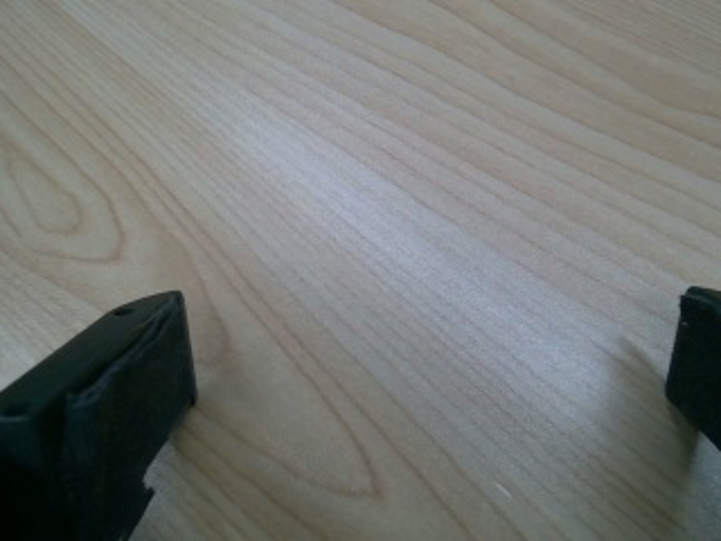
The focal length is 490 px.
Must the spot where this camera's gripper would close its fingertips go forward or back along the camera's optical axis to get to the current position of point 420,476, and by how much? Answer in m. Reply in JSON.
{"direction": "back", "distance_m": 0.025}

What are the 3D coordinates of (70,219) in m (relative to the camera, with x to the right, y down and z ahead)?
(-0.067, -0.012, 0.116)

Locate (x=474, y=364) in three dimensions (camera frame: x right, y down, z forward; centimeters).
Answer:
(2.3, 1.9, 9.6)

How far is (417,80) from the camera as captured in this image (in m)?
0.13

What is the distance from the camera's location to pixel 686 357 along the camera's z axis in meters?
0.08

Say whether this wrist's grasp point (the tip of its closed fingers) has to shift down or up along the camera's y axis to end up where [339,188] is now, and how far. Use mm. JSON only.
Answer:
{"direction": "up", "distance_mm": 28}

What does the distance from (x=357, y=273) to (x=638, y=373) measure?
6.0 cm

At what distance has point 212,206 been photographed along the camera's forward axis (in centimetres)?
11.6

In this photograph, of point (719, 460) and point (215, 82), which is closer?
point (719, 460)

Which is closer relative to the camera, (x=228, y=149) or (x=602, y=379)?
(x=602, y=379)

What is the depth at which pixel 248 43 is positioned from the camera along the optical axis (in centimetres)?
14.1

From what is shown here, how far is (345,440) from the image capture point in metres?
0.09

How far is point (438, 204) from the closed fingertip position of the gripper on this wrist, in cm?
2.4

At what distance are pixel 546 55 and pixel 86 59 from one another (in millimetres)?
129

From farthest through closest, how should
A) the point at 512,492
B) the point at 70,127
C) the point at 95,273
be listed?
the point at 70,127 → the point at 95,273 → the point at 512,492

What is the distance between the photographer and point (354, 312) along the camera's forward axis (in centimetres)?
10.2

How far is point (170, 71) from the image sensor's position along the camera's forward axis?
137mm

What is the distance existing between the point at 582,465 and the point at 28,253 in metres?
0.12

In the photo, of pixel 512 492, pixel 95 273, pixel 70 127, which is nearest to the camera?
pixel 512 492

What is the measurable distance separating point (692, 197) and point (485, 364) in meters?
0.07

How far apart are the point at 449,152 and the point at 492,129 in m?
0.01

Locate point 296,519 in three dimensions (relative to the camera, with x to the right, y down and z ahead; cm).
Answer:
(-1.1, 4.3, 8.5)

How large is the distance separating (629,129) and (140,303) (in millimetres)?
120

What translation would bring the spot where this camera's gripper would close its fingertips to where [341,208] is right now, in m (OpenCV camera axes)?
(-0.019, -0.023, 0.002)

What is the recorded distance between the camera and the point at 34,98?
0.441 ft

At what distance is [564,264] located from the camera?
105mm

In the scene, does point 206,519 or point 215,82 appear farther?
point 215,82
